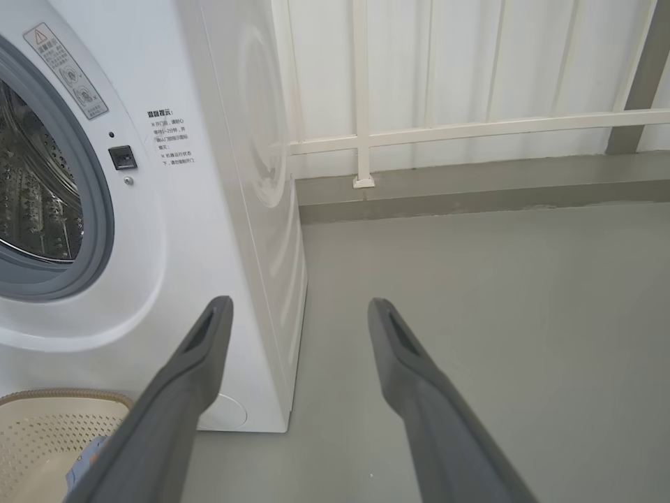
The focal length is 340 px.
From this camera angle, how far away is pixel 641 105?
3.422 ft

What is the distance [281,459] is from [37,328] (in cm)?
40.2

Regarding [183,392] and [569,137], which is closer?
[183,392]

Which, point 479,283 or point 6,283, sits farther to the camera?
point 479,283

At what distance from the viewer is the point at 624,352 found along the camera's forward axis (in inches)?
24.59

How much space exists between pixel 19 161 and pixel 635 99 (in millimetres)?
1490

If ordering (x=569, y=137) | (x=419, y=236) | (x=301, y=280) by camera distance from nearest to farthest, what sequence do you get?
(x=301, y=280)
(x=419, y=236)
(x=569, y=137)

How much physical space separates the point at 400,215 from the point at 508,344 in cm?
50.6

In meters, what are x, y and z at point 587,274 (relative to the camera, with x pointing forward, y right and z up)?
(0.797, 0.545, -0.049)

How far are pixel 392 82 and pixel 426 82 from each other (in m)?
0.093

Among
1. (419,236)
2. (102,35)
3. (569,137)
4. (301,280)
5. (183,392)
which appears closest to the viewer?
(183,392)

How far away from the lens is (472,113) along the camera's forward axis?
3.400 ft

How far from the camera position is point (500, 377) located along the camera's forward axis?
1.978 ft

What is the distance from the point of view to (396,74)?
966mm

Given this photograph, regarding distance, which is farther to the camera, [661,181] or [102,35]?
[661,181]

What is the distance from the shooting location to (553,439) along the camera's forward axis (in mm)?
514

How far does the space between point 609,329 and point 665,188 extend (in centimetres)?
61.9

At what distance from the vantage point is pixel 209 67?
0.883 feet

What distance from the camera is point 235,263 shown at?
34.0 cm

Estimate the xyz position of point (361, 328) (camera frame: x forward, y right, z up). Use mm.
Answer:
(712, 53, -158)

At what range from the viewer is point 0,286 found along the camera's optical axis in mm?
385

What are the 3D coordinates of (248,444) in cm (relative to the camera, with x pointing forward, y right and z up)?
(52.3, -13.5, -30.5)

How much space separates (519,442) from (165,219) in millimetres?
560
